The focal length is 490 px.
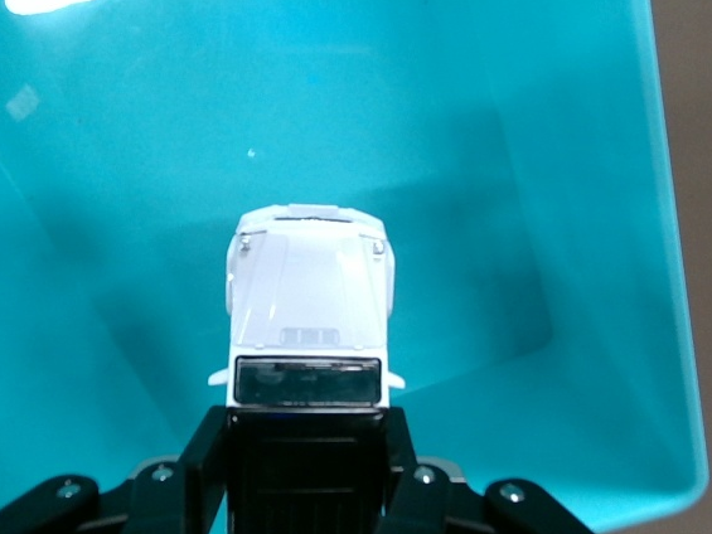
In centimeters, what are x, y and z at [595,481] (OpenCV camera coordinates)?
(9.9, 8.9, 20.5)

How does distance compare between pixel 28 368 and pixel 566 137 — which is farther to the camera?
pixel 28 368

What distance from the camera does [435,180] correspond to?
0.770ft

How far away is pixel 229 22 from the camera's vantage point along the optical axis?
20.2 centimetres

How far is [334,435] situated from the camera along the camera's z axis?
0.464ft

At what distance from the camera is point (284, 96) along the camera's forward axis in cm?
21.5

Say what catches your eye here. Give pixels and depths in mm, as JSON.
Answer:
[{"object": "bin", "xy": [590, 204], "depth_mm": 185}, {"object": "jeep", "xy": [309, 306], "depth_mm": 150}]

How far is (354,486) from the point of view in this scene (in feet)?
0.458

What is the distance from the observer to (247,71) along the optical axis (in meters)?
0.210

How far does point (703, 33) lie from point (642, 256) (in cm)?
12.7

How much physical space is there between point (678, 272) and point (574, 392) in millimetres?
106

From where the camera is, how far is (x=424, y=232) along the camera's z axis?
245 mm

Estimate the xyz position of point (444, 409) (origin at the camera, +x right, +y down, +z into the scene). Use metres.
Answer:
(0.048, 0.078, 0.267)

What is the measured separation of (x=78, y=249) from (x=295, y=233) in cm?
14.5

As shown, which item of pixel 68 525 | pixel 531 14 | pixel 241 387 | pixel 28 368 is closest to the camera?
pixel 68 525

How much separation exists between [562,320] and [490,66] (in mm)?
129

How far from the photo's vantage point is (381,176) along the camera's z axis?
232mm

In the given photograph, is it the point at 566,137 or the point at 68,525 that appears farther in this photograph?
the point at 566,137
